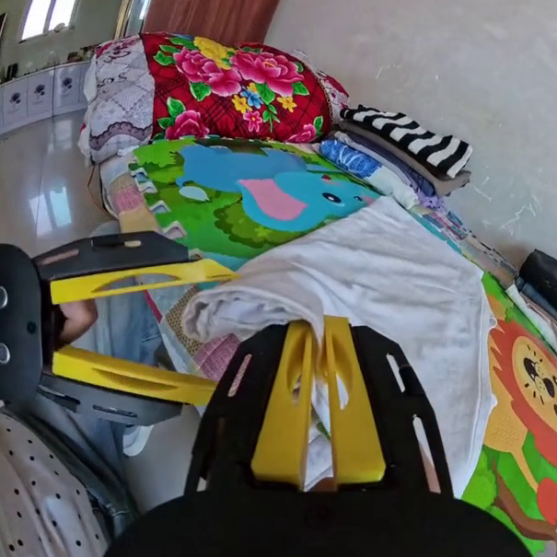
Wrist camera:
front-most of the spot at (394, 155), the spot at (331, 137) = the spot at (394, 155)
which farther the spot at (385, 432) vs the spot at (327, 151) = the spot at (327, 151)
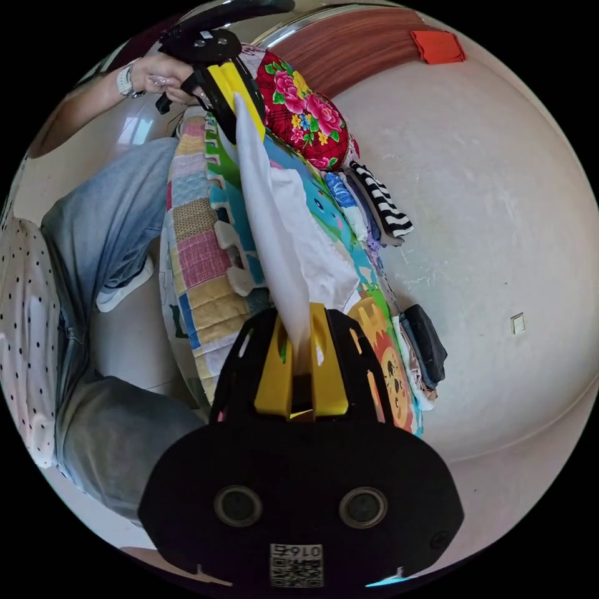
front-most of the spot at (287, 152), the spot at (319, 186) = the spot at (287, 152)
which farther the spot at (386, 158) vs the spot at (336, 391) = the spot at (386, 158)
